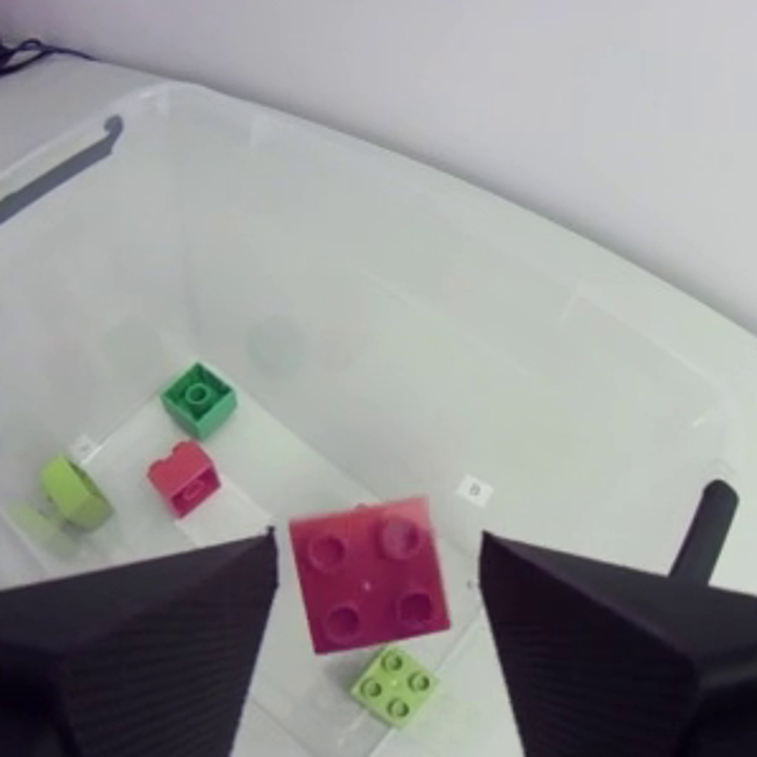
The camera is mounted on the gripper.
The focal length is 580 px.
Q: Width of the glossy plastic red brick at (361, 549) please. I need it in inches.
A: ~1.1 in
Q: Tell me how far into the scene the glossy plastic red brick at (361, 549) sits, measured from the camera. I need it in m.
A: ~0.117 m
